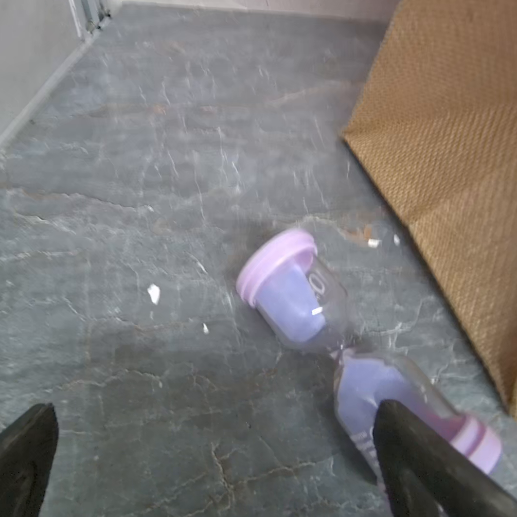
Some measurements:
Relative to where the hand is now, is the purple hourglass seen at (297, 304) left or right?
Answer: Right.
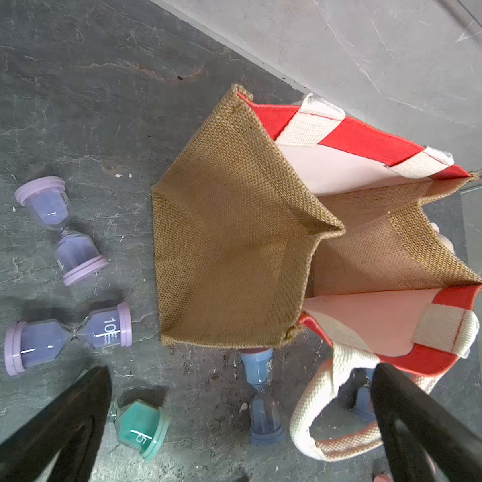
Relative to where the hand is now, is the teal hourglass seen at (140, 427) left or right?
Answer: Left.
